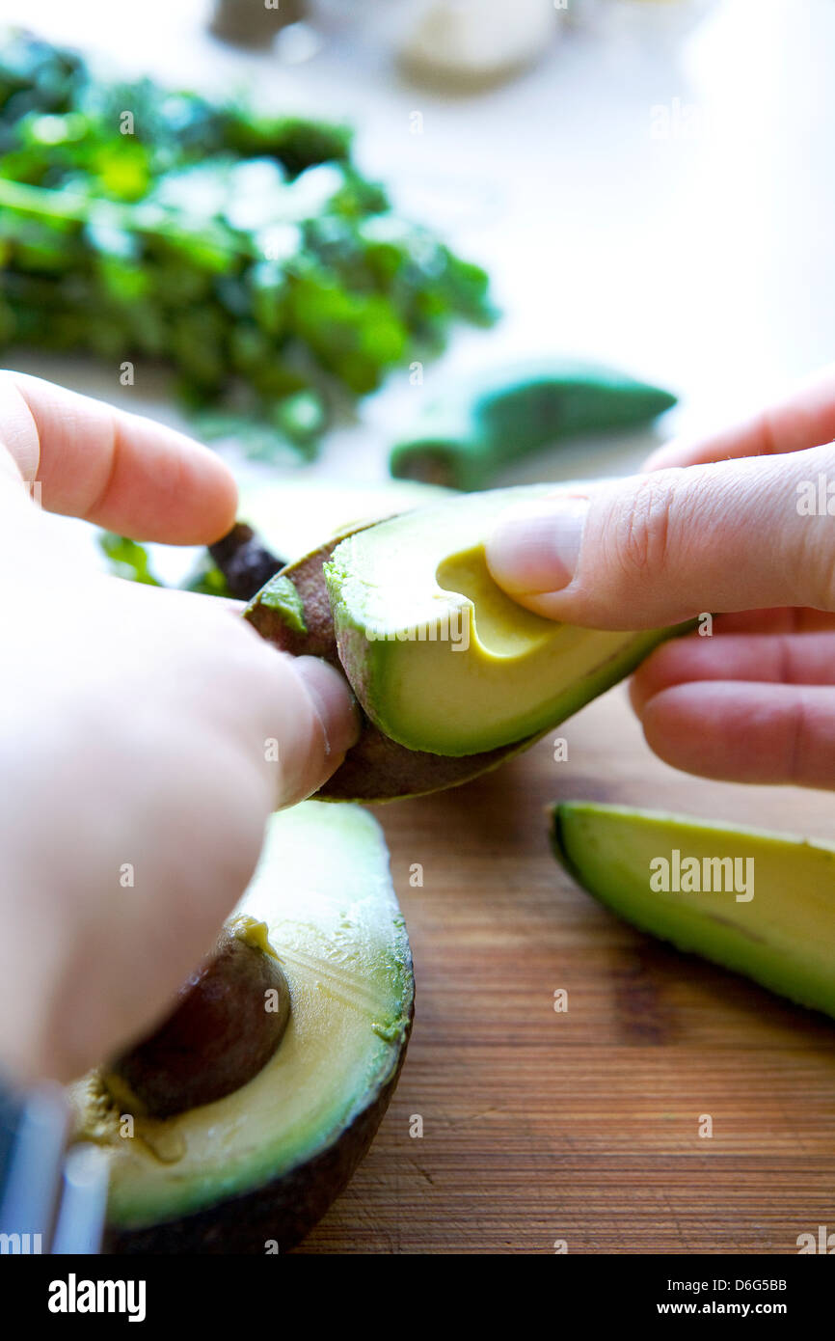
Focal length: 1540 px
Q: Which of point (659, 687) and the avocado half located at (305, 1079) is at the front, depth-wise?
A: The avocado half located at (305, 1079) is in front.
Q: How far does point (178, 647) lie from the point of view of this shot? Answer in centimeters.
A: Close to 22.9 cm.
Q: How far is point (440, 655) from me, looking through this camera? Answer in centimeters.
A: About 28.4 cm from the camera.
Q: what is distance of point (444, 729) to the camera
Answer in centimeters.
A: Approximately 29.6 cm.
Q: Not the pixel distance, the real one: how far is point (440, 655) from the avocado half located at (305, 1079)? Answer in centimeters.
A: Approximately 8.3 cm.
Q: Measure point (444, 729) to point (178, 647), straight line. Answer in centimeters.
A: Roughly 8.0 cm.
